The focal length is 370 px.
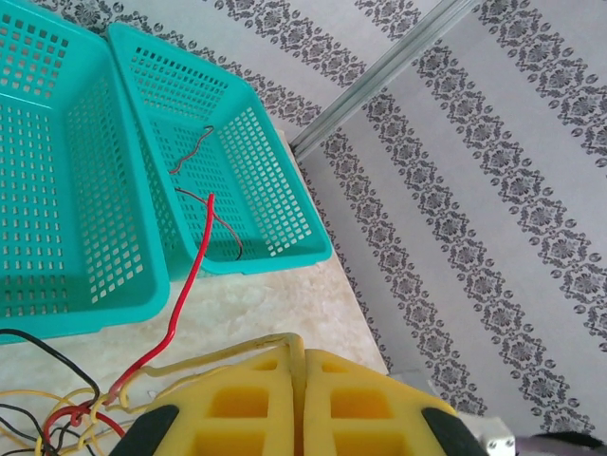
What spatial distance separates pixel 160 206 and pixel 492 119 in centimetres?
58.5

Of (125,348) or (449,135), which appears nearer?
(125,348)

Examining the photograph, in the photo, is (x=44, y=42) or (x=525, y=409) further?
(x=525, y=409)

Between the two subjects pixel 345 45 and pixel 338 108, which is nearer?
pixel 345 45

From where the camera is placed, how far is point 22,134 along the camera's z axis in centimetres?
41.4

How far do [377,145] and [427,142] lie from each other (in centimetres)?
11.1

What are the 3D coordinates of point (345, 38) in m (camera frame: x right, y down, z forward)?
(0.091, -0.361, 0.696)

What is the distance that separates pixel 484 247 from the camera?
65.5 centimetres

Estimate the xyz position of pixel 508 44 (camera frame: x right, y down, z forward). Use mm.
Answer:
(370, -326, 644)

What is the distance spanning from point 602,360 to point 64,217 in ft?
2.432

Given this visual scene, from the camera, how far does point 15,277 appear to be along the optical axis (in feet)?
1.104

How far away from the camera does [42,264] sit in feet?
1.180

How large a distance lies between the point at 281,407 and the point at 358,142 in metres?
0.817

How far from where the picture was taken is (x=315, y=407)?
0.064 metres

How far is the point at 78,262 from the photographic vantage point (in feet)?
1.243

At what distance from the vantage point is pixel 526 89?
24.55 inches

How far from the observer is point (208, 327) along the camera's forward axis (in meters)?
0.461

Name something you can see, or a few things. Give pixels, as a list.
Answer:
- cables (223, 355)
